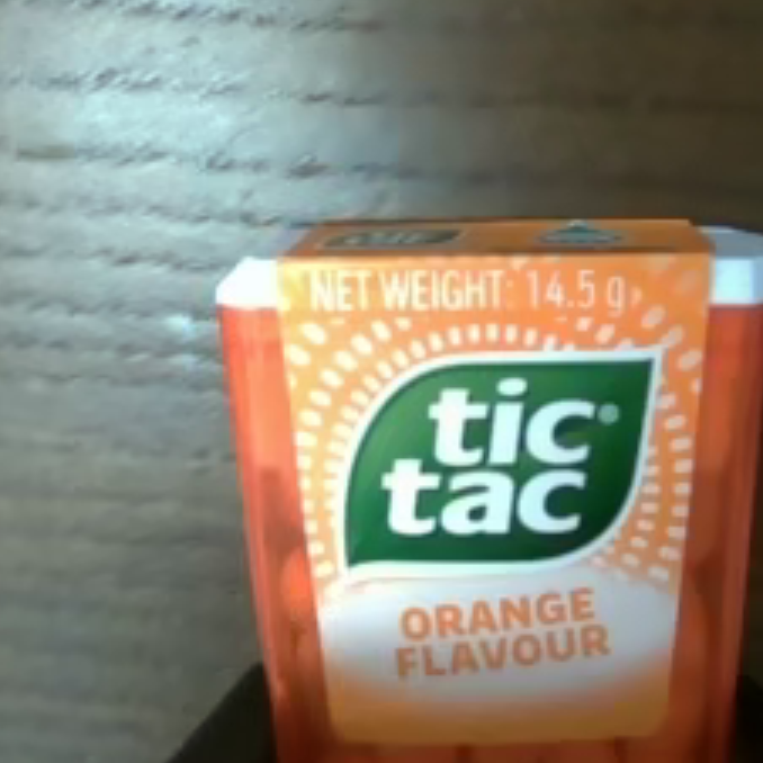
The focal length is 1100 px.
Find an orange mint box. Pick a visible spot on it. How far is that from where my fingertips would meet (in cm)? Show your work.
Where the fingertips would meet: at (485, 746), depth ~ 9.6 cm
Orange mint box: at (501, 369), depth ~ 6.9 cm
Ahead = object depth - fingertip depth = 6.9 - 9.6 = -2.7 cm
Right of the fingertips ~ 0.1 cm
Down from the fingertips ~ -3.4 cm
Distance = sqrt(ahead**2 + right**2 + down**2) = sqrt((-2.7)**2 + 0.1**2 + (-3.4)**2) = 4.3 cm
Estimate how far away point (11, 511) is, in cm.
9.3
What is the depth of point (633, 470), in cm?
7.0
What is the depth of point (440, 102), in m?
0.085
